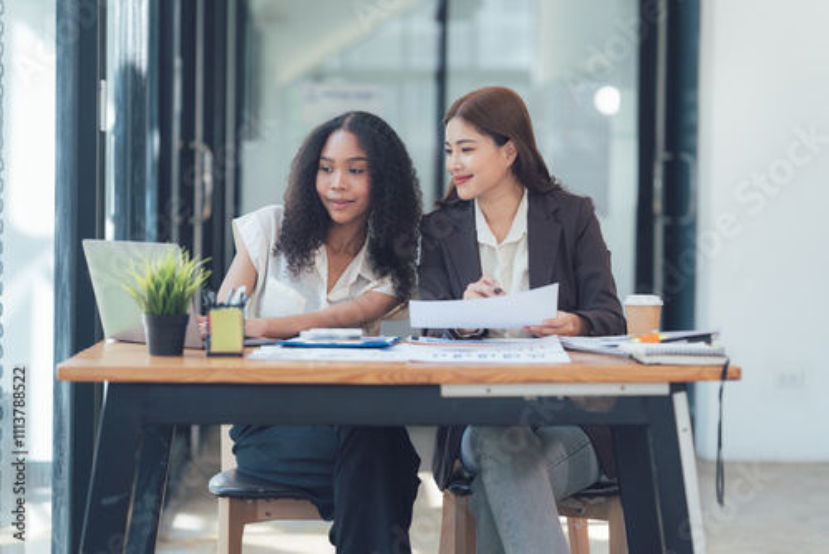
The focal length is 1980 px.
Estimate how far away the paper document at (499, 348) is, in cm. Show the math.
Edge pixels: (408, 350), (565, 350)
Physical size ~ 30.5 cm
Size in the image = 565 - 408 = 157 px
Depth = focal length * physical size / size in the image = 1980 * 30.5 / 157 = 384.6 cm
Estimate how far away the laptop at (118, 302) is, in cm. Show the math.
Edge pixels: (83, 241), (201, 346)
Physical size ~ 31.5 cm
Size in the image = sqrt((201 - 83)**2 + (346 - 241)**2) = 158 px
Depth = focal length * physical size / size in the image = 1980 * 31.5 / 158 = 394.7 cm
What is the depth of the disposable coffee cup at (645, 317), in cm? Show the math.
Edge pixels: (642, 294), (642, 335)
Physical size ~ 8.6 cm
Size in the image = 335 - 294 = 41 px
Depth = focal length * physical size / size in the image = 1980 * 8.6 / 41 = 415.3 cm
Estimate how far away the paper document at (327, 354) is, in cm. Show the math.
Edge pixels: (249, 353), (408, 354)
Physical size ~ 30.6 cm
Size in the image = sqrt((408 - 249)**2 + (354 - 353)**2) = 159 px
Depth = focal length * physical size / size in the image = 1980 * 30.6 / 159 = 381.1 cm
